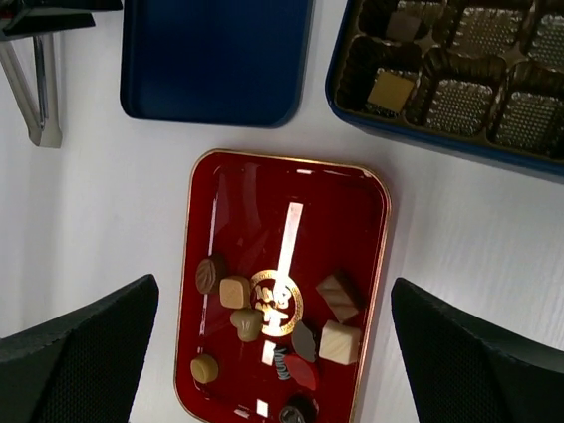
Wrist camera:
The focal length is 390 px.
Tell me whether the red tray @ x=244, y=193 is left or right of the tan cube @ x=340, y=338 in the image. Left
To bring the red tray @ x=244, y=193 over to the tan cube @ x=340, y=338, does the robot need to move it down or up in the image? Down
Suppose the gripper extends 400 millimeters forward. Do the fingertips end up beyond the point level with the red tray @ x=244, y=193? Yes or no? Yes
